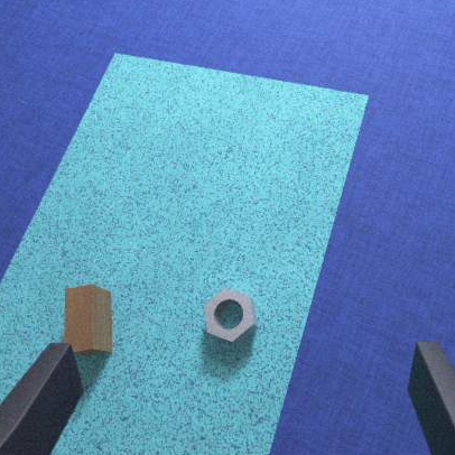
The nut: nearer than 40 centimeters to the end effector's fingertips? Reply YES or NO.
YES.
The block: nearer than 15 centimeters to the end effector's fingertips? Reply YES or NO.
NO.
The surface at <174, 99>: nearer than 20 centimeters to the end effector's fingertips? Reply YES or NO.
NO.
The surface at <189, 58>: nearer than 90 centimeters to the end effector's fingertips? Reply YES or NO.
YES.
